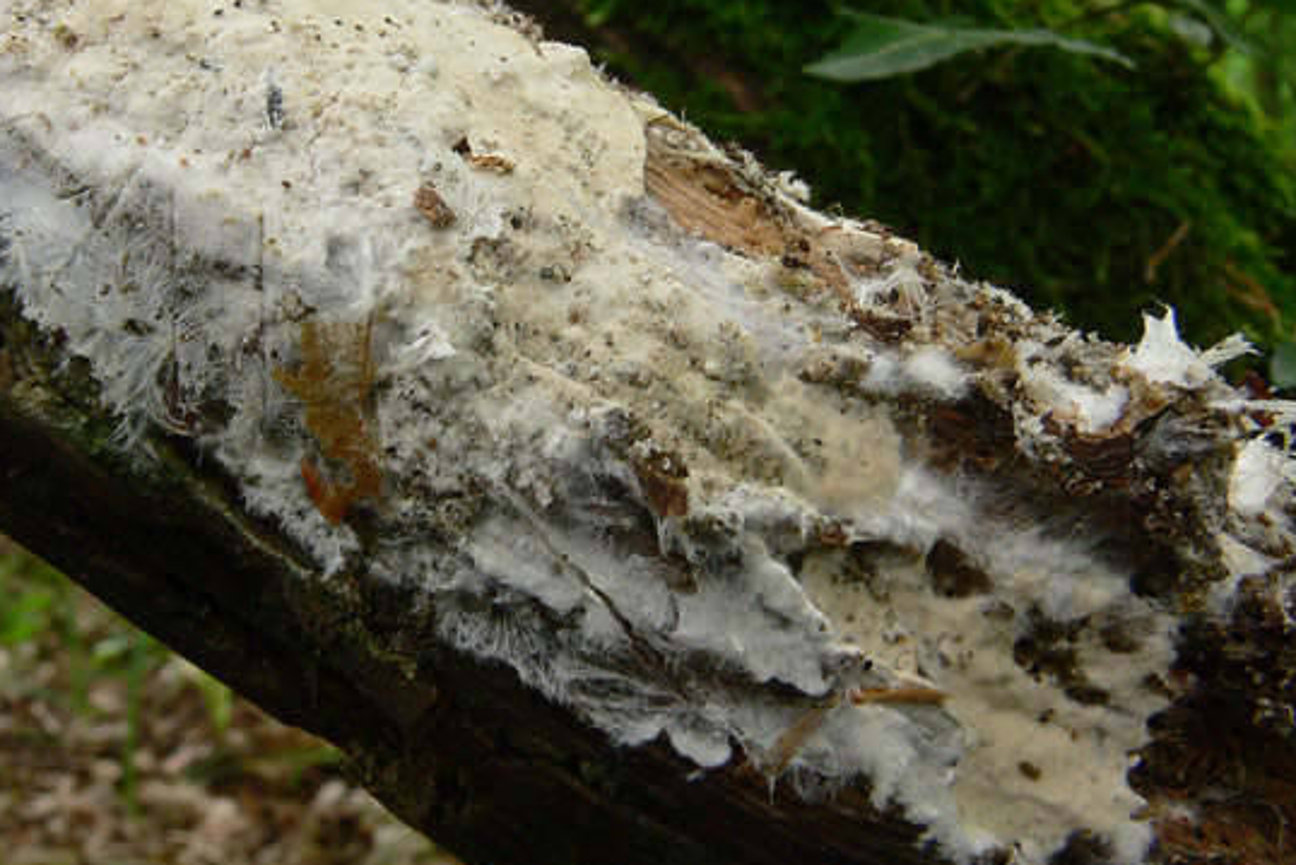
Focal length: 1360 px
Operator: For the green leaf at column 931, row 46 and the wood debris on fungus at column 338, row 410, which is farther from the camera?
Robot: The green leaf.
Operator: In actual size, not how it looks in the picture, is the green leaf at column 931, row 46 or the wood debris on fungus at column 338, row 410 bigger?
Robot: The green leaf.
